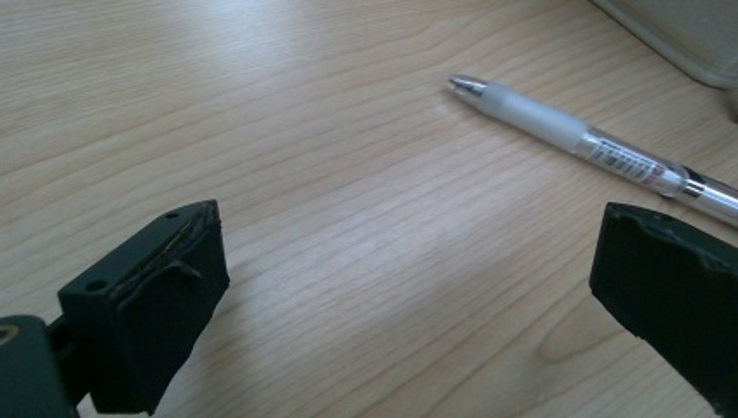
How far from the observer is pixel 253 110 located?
13.2cm

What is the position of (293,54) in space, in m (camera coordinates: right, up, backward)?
(-0.030, 0.060, -0.147)

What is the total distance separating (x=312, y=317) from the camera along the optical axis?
103 millimetres

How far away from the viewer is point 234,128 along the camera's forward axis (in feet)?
0.420

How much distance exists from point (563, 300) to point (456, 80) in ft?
0.278

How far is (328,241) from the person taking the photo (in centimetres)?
11.4

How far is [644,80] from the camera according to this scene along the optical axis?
168mm

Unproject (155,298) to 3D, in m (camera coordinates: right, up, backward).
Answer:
(-0.035, -0.015, -0.062)

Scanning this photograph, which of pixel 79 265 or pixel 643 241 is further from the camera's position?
pixel 79 265

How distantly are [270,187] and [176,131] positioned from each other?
0.125 ft

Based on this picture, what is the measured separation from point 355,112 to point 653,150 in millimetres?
118

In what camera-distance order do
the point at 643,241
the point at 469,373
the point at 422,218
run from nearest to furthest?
the point at 643,241, the point at 469,373, the point at 422,218

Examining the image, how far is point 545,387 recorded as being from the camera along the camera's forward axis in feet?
0.333

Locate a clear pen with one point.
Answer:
(601, 148)

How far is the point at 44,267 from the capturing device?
100 millimetres

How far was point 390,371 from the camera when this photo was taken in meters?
0.099

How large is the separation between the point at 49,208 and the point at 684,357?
0.156 metres
